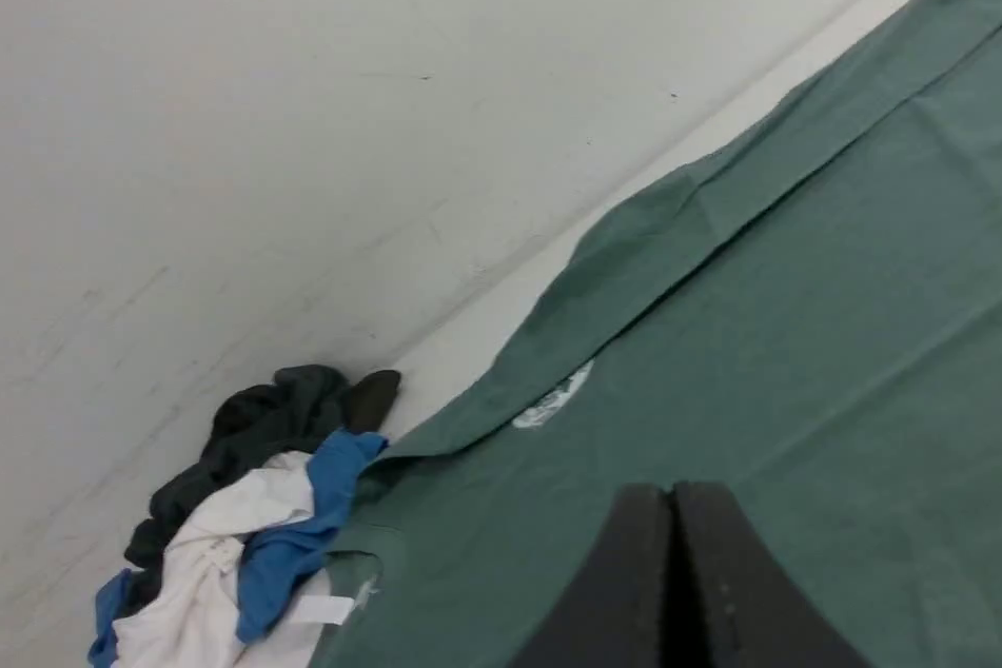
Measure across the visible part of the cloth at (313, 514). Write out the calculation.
Actual size: about 17.2 cm
Edges: (239, 614), (375, 433)
Size in the image = sqrt((375 - 239)^2 + (614 - 433)^2) = 226 px
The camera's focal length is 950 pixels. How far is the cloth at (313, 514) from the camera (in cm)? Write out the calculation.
Depth = focal length * actual size / size in the image = 950 * 17.2 / 226 = 72.3 cm
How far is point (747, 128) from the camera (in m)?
0.748
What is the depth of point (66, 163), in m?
0.811
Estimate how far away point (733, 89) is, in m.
0.810
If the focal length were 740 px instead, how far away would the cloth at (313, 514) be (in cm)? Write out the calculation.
Depth = focal length * actual size / size in the image = 740 * 17.2 / 226 = 56.3 cm
